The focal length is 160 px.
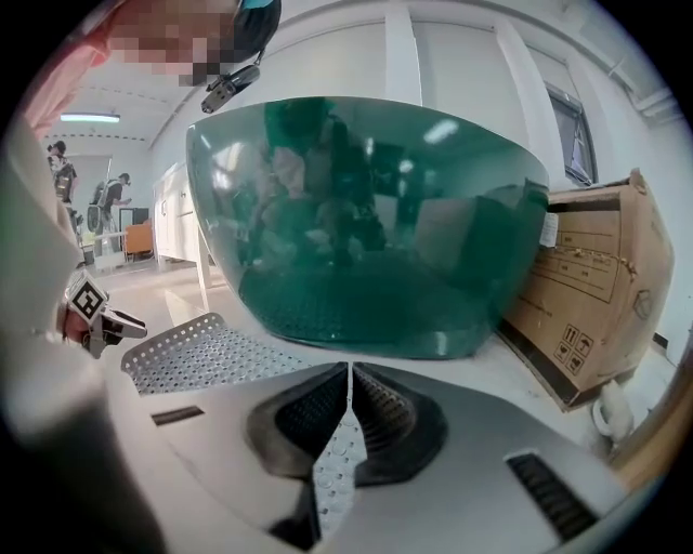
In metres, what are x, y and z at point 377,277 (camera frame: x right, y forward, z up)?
(0.053, 0.310, 0.008)

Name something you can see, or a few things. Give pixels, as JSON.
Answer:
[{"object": "large green translucent tub", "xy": [368, 218]}]

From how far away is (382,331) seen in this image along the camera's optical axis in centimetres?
36.6

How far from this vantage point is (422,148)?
0.20 meters

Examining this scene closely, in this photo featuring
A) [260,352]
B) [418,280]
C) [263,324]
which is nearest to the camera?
[418,280]

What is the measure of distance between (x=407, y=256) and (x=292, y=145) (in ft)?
0.92

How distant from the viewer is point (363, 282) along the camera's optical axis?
12.55 inches

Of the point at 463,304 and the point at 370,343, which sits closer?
the point at 463,304

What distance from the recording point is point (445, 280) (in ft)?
0.97

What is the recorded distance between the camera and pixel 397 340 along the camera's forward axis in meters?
0.37

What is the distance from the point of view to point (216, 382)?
258 millimetres

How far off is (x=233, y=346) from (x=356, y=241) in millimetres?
419

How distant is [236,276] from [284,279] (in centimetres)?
16.7

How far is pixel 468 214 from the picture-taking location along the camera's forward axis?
23.7 cm

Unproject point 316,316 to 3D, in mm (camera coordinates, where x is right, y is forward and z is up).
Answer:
(-76, 375, -81)

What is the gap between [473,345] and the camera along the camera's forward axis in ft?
1.22

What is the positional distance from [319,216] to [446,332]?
0.38 m
